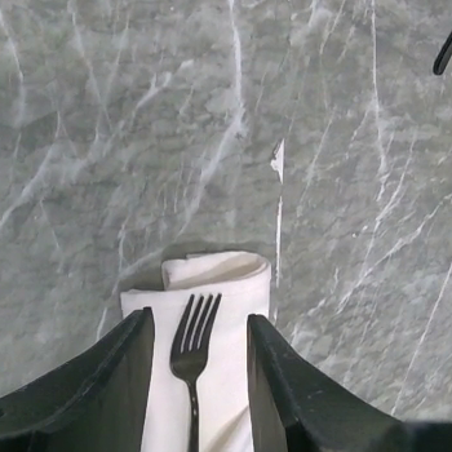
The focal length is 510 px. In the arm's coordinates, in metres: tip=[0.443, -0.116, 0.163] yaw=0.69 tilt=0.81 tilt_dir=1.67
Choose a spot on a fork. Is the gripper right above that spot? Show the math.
Fork: pixel (190, 345)
Spot straight below the gripper: (72, 239)
Gap right in the picture: about 0.064 m
Gap up in the picture: about -0.070 m
Picture right, in the arm's axes = (cos(yaw), sin(yaw)) = (cos(0.69), sin(0.69)) = (0.771, 0.637)
Picture up, in the arm's axes = (-sin(yaw), cos(yaw)) = (-0.637, 0.771)
Move = gap right * picture right + gap up * picture up = 0.064 * (0.771, 0.637) + (-0.070) * (-0.637, 0.771) = (0.094, -0.013) m
Target = tip + move = (0.443, -0.116) + (0.094, -0.013) = (0.537, -0.129) m
Length of the move = sqrt(0.094^2 + (-0.013)^2) = 0.095 m
Lined up (within 0.02 m)? 0.095 >= 0.02, so no
